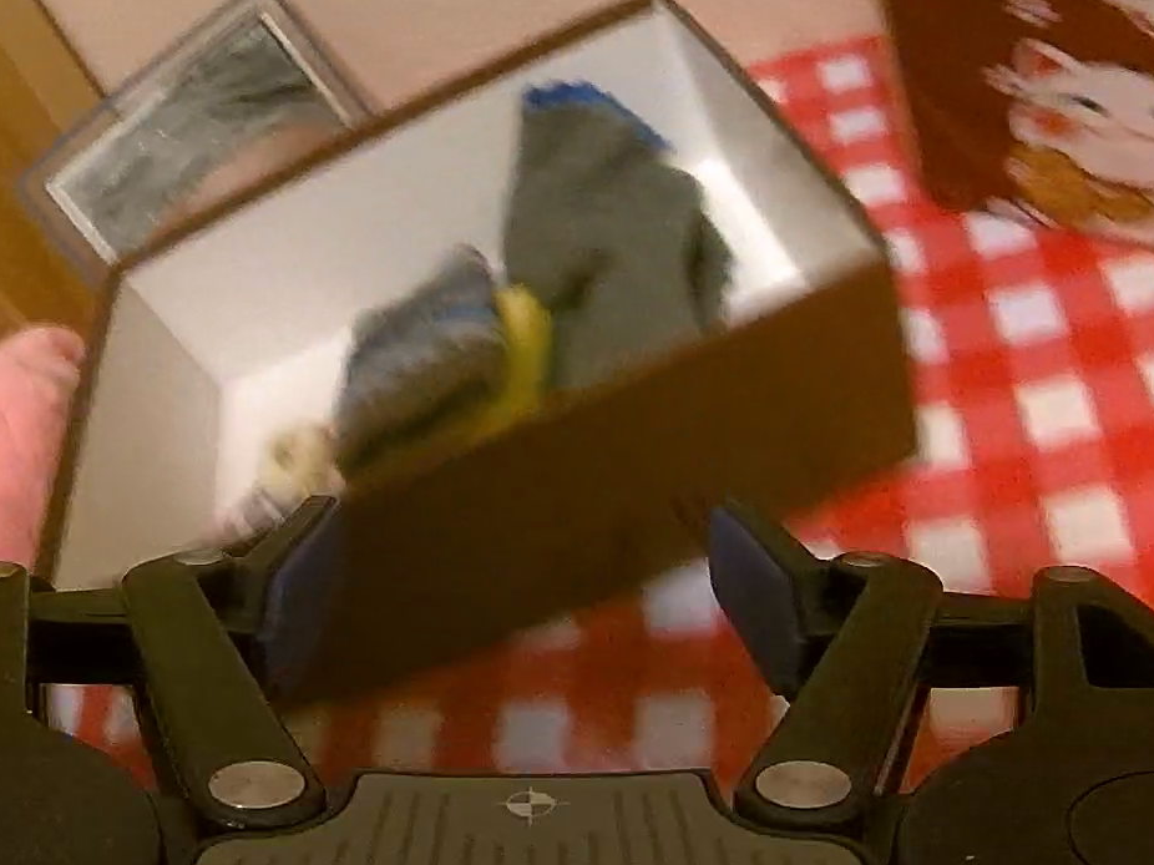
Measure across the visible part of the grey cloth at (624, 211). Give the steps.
Actual size: about 10.9 cm
Opposite edges: (503, 261), (697, 182)
Size in the image = sqrt((697 - 503)^2 + (261 - 182)^2) = 209 px
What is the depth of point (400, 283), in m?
0.538
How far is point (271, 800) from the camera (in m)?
0.055
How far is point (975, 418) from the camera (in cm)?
34.5
